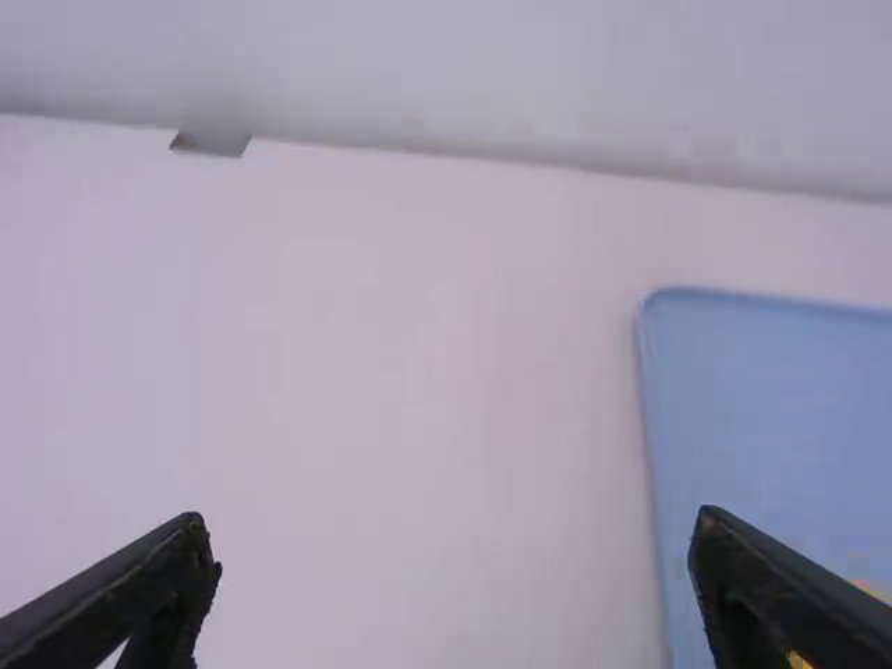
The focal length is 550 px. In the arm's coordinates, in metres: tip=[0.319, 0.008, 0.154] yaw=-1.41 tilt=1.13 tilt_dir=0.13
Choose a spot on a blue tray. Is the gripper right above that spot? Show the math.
Blue tray: pixel (770, 390)
Where the gripper would land: below the picture
Gap right in the picture ≈ 0.215 m
Gap up in the picture ≈ 0.162 m
Picture right, in the arm's axes = (cos(yaw), sin(yaw)) = (cos(-1.41), sin(-1.41)) = (0.160, -0.987)
Picture up, in the arm's axes = (-sin(yaw), cos(yaw)) = (0.987, 0.160)
Move = gap right · picture right + gap up · picture up = 0.215 · (0.160, -0.987) + 0.162 · (0.987, 0.160) = (0.194, -0.186) m
New position = tip + move = (0.319, 0.008) + (0.194, -0.186) = (0.513, -0.178) m
Distance to move = √(0.194² + (-0.186)²) = 0.269 m
Lined up (within 0.02 m)? 0.269 ≥ 0.02, so no
